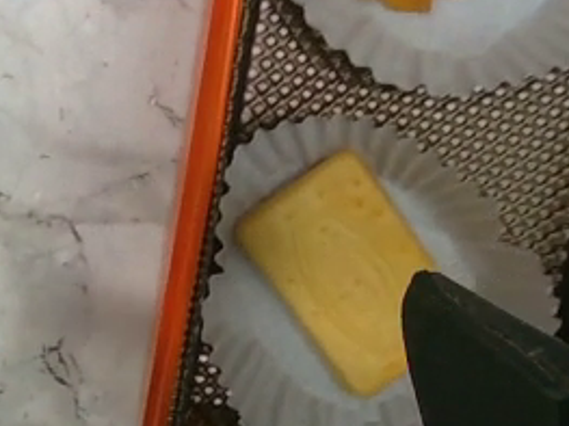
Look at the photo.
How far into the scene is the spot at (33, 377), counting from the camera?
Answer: 220 millimeters.
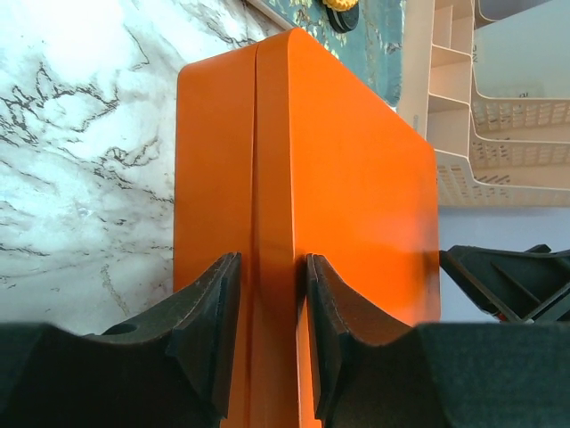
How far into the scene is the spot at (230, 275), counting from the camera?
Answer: 120 millimeters.
